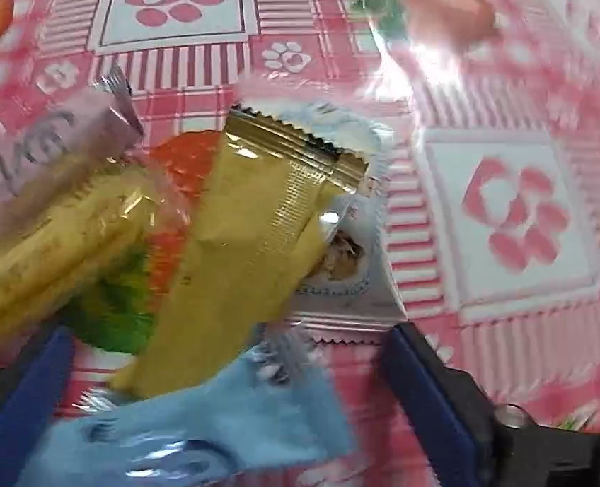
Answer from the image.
From the camera, how far is the pale blue packet seen at (193, 437), in centimetres? Answer: About 8.5 centimeters
Which is farther from the spot the photo was taken from, pixel (521, 416) or pixel (371, 247)? Answer: Pixel (371, 247)
Compute the depth of pixel (278, 165) in camera coordinates. Report lengths in centimetres. Answer: About 11.1 centimeters
Estimate the camera's range to pixel (29, 141). Report lengths in centimetres. Answer: About 12.0 centimeters
How far off is pixel (364, 192) from whoever took this picture, in centimetres? Answer: About 11.4 centimeters
